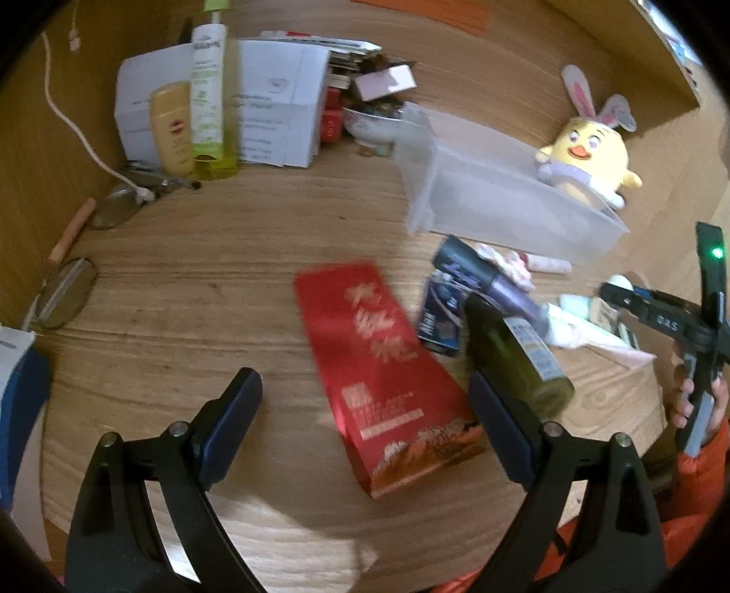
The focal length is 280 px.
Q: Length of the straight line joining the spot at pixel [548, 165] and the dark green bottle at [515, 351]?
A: 0.34 meters
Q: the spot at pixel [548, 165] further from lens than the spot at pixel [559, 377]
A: yes
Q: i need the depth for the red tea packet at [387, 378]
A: 0.12 meters
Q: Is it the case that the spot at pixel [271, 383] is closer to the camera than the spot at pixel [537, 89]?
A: yes
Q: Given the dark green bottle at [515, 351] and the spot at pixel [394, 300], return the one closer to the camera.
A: the dark green bottle at [515, 351]
